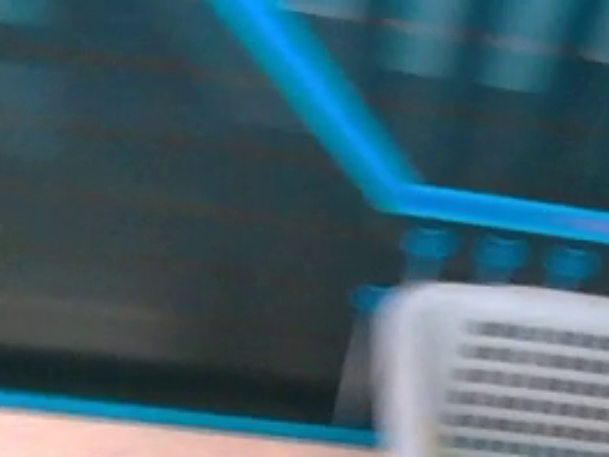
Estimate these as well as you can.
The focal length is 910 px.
Give me the depth of the spot at pixel x=234, y=218. Answer in millimetres. -> 447mm
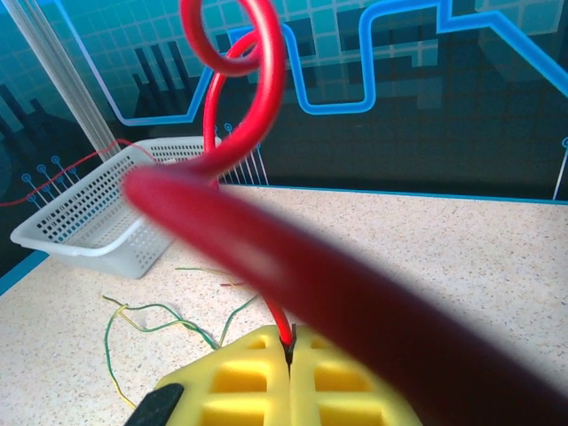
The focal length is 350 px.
Give me the depth of the spot at pixel x=111, y=102. Answer in millimetres. -> 789mm
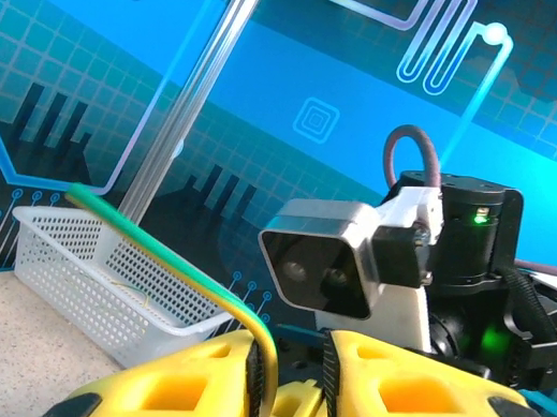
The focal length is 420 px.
Give me the depth of the spot at pixel x=527, y=330. Answer in millimetres. -> 236mm
